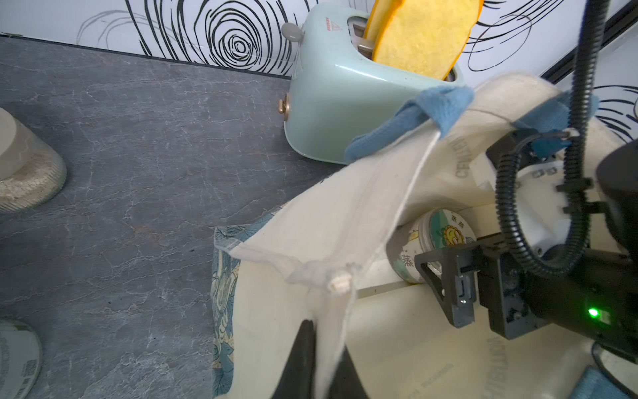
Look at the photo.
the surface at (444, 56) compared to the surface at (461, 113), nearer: the surface at (461, 113)
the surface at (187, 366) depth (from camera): 23.1 cm
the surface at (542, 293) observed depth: 16.2 cm
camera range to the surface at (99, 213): 26.5 cm
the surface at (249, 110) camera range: 38.7 cm
